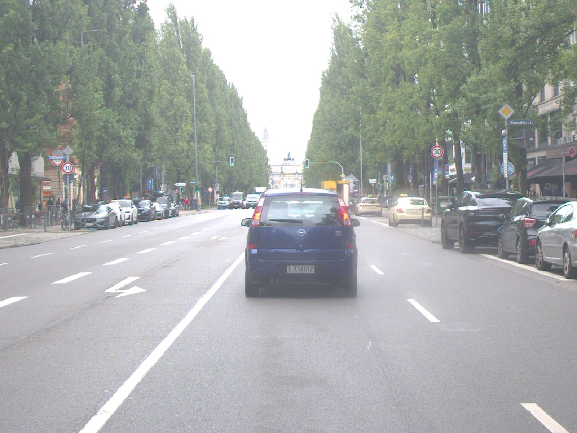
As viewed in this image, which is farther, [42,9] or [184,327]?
[42,9]

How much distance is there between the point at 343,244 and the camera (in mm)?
17405

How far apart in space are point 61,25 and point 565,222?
52425 millimetres

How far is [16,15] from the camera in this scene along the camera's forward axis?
213ft

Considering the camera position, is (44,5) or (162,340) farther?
(44,5)

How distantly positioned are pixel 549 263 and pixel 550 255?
219mm

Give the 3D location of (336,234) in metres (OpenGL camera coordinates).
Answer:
(0.67, -0.24, -17.46)

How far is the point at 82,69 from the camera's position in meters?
72.7

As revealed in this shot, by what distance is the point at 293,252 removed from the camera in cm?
1741

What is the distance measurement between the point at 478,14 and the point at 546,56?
81.6 ft

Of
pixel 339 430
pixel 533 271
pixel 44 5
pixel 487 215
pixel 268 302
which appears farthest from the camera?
pixel 44 5

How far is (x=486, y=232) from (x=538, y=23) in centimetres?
761

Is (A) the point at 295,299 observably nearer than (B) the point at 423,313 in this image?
No

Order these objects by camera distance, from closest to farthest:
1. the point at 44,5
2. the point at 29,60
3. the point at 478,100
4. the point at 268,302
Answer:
the point at 268,302
the point at 478,100
the point at 29,60
the point at 44,5

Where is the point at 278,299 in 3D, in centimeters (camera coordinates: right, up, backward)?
(-14, -118, -1776)

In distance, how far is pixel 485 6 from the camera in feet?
197

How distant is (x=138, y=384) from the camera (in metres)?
9.92

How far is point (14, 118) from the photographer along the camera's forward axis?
6667cm

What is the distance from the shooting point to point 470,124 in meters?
62.6

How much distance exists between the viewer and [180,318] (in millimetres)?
15020

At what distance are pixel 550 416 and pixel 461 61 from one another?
50376mm

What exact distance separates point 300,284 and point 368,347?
5810 mm

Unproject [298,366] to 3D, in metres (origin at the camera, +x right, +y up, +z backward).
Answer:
(0.09, -1.33, -11.07)
